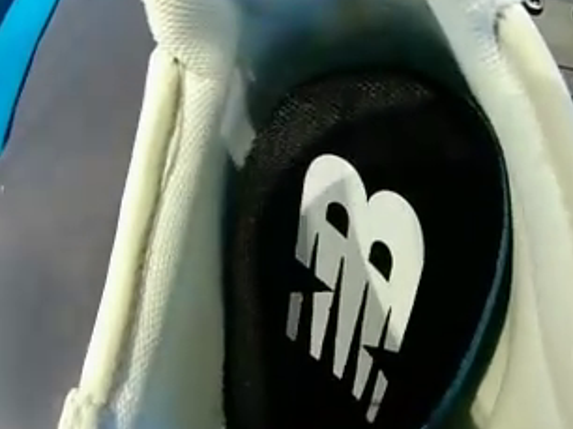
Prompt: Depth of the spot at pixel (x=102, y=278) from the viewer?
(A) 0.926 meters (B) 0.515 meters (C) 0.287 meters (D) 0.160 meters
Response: (D) 0.160 meters

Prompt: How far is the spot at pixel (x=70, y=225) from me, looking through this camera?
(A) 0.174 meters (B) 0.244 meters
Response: (A) 0.174 meters

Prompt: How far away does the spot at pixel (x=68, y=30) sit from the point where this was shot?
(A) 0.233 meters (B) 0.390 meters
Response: (A) 0.233 meters

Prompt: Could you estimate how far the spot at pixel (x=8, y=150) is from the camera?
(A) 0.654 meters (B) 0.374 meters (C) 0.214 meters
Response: (C) 0.214 meters

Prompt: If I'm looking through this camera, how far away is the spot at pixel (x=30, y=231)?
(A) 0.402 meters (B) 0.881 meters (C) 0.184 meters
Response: (C) 0.184 meters

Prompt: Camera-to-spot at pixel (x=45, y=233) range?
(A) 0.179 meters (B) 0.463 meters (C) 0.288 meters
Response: (A) 0.179 meters

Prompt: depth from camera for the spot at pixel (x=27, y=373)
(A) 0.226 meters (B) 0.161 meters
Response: (B) 0.161 meters

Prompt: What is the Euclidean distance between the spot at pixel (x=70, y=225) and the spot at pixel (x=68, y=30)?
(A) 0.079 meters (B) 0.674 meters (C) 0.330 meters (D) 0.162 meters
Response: (D) 0.162 meters

